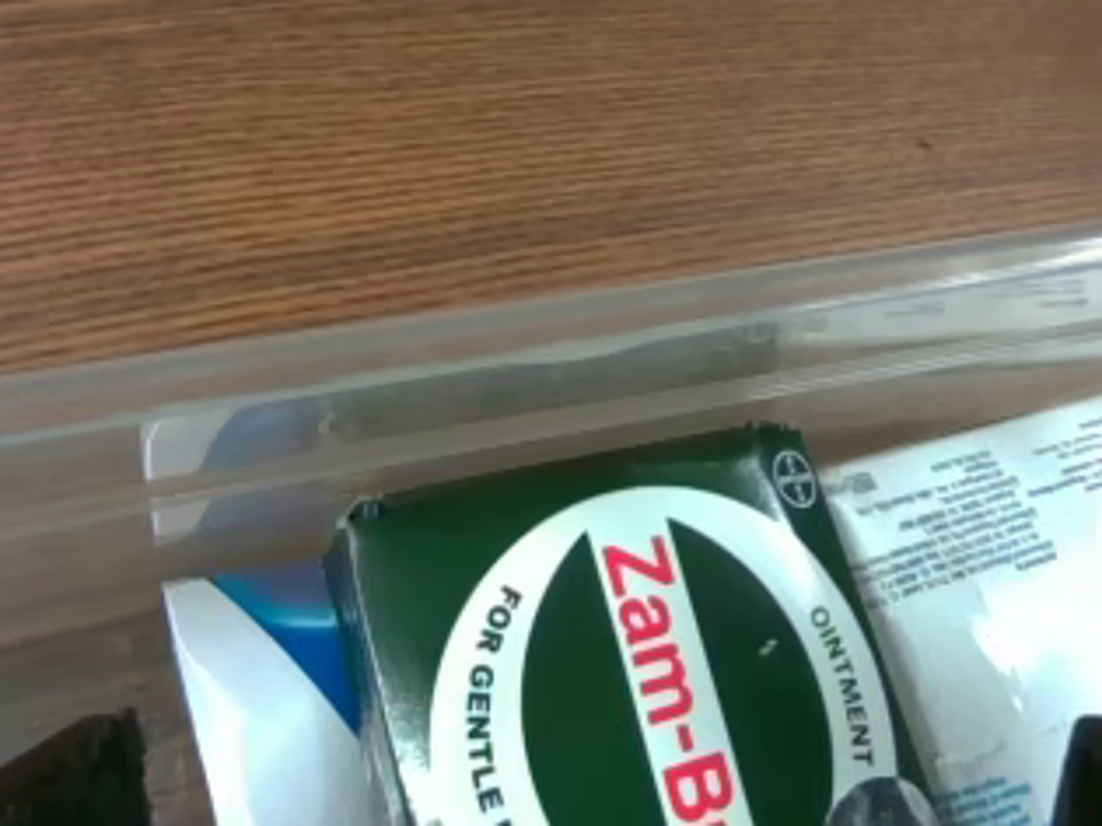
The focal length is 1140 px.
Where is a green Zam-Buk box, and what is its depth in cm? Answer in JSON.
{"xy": [652, 771], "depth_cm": 12.7}
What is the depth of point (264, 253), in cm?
19.6
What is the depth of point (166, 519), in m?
0.18
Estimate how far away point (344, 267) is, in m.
0.20
